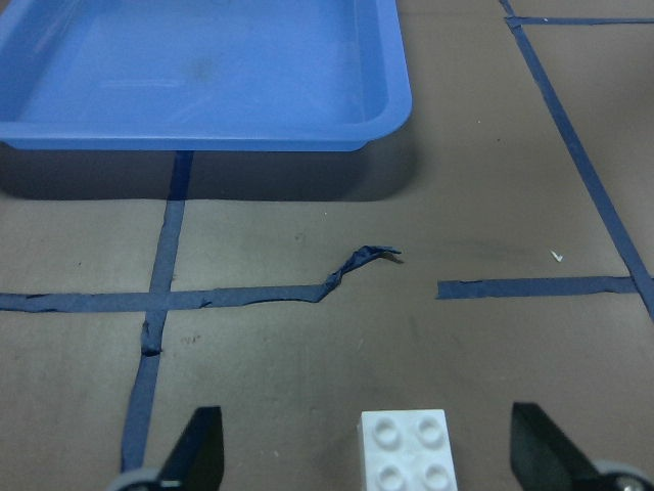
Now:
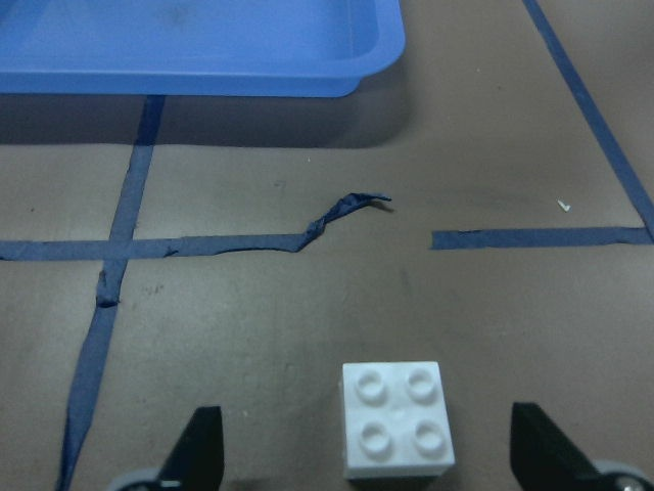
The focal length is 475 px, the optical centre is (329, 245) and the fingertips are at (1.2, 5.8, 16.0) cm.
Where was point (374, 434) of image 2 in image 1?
[390, 475]
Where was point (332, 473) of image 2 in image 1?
out of view
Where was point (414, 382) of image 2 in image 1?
[423, 428]
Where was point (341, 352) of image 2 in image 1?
[359, 396]
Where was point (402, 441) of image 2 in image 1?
[414, 481]
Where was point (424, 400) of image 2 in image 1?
[432, 445]
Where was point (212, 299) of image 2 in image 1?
[243, 347]
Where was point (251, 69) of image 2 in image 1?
[273, 133]
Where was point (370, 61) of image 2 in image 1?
[380, 125]
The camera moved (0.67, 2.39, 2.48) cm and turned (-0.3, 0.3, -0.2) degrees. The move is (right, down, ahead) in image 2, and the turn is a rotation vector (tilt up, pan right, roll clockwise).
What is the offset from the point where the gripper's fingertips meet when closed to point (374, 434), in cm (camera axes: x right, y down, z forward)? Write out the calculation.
Match in image 1: (390, 475)
Lens distortion: small
Without the rotation = (390, 475) rotated by (0.3, -0.3, 0.2) degrees = (387, 472)
Disparity in y = 472 − 434 = 38 px
Pixels from centre = 472 − 245 = 227 px
Depth = (focal length × move down − pixels from centre × move ahead) ÷ disparity = (475 × 2.39 − 227 × 2.48) ÷ 38 = (1135.25 − 562.96) ÷ 38 = 572.29 ÷ 38 = 15.1 cm
Right of the camera = (x − centre x) × depth ÷ focal length = (374 − 329) × 15.1 ÷ 475 = 1.4 cm
Down from the camera = (y − centre y) × depth ÷ focal length = (434 − 245) × 15.1 ÷ 475 = 6.0 cm
From the fingertips = (right, down, depth) − fingertips = (1.4, 6.0, 15.1) − (1.2, 5.8, 16.0) = (0.2, 0.2, -0.9) cm
If I closed now, would that point be between the fingertips? yes
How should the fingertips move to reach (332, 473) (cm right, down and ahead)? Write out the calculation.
Match in image 1: out of view, so can't triangulate
Depth by eye ≈ 15.8 cm
Right of the camera = (x − centre x) × depth ÷ focal length = (332 − 329) × 15.8 ÷ 475 = 0.1 cm
Down from the camera = (y − centre y) × depth ÷ focal length = (473 − 245) × 15.8 ÷ 475 = 7.6 cm
From the fingertips = (right, down, depth) − fingertips = (0.1, 7.6, 15.8) − (1.2, 5.8, 16.0) = (-1.1, 1.8, -0.2) cm
If I closed now, would that point be between the fingertips? maybe
